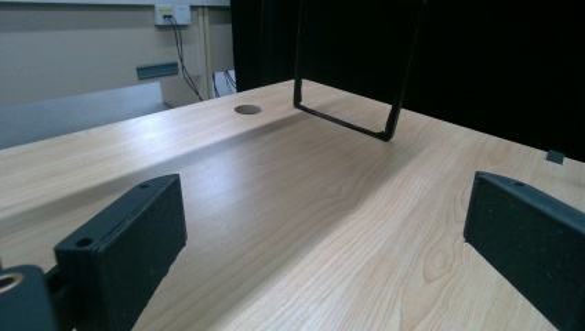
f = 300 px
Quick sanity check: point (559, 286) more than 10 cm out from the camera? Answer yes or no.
no

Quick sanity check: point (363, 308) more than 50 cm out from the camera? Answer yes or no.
no

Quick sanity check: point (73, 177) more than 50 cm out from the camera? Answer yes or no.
no

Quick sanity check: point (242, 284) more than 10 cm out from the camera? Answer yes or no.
yes

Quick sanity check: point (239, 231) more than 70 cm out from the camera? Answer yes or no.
no

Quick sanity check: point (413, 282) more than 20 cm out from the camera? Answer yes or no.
yes

